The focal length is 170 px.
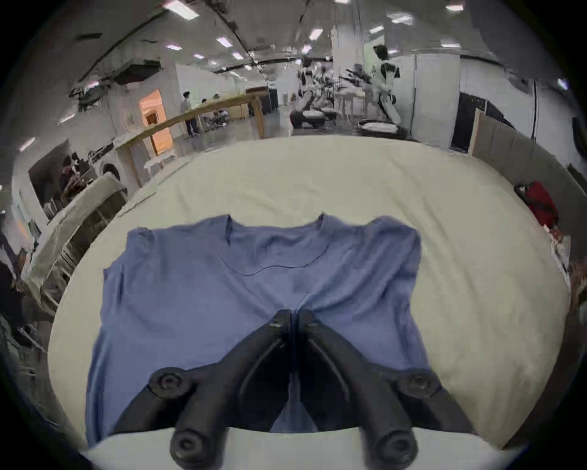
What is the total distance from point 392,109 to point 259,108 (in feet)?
5.998

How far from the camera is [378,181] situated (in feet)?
1.195

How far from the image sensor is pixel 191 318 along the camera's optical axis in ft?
0.504

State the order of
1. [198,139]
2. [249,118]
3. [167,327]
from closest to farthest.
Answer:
1. [167,327]
2. [198,139]
3. [249,118]

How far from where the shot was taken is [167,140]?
4.784 metres

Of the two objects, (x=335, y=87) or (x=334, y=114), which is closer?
(x=335, y=87)

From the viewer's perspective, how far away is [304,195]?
0.334 m

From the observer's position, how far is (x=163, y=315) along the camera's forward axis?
0.503 feet

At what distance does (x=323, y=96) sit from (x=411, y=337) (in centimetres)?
514.3

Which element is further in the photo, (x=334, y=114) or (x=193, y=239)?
(x=334, y=114)

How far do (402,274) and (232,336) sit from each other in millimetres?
190

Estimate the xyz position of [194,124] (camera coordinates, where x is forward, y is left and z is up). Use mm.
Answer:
(4339, 3256, 3634)

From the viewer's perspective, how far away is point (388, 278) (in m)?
0.161

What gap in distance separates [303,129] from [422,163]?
3.257 m

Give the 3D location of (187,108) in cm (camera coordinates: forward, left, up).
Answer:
(379.3, 331.6, 395.2)

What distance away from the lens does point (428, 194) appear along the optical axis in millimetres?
324

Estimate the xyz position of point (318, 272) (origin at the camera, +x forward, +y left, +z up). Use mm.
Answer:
(181, -26, -39)

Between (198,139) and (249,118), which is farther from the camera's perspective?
(249,118)

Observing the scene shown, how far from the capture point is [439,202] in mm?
299

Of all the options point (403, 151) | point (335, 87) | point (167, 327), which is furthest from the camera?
point (335, 87)

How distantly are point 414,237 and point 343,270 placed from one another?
5.14 inches

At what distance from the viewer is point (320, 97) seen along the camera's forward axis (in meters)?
3.593

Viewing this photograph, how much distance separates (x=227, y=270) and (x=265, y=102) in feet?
26.853
